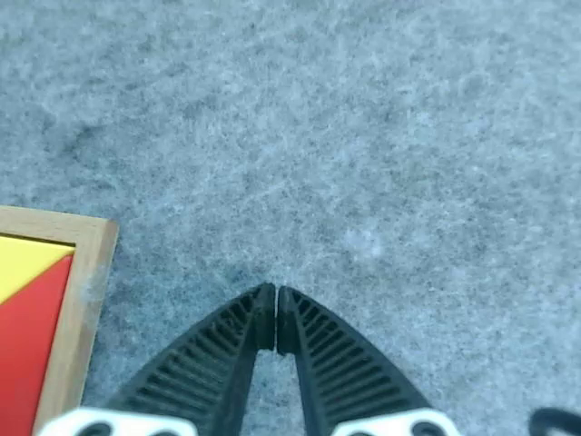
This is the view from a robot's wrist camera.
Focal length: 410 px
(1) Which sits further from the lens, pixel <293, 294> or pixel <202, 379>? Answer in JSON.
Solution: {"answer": "pixel <293, 294>"}
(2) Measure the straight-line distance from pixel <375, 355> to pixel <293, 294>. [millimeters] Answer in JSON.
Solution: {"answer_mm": 35}
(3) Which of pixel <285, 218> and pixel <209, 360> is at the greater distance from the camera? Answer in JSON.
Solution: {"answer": "pixel <285, 218>"}
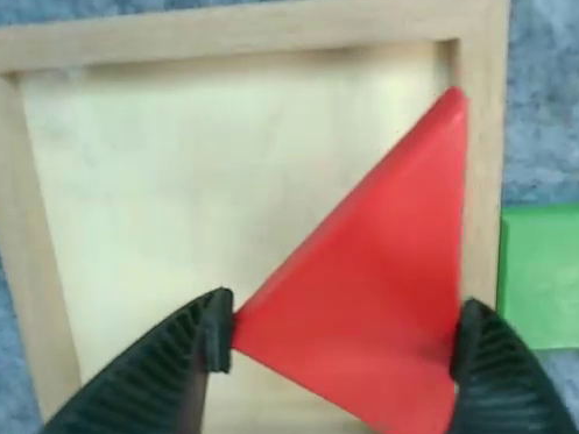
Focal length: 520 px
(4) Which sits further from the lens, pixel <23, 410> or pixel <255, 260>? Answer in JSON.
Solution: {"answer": "pixel <23, 410>"}
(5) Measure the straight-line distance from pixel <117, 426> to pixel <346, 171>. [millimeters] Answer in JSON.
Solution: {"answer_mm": 72}
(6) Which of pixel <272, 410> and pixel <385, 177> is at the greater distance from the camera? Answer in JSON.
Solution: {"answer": "pixel <272, 410>"}
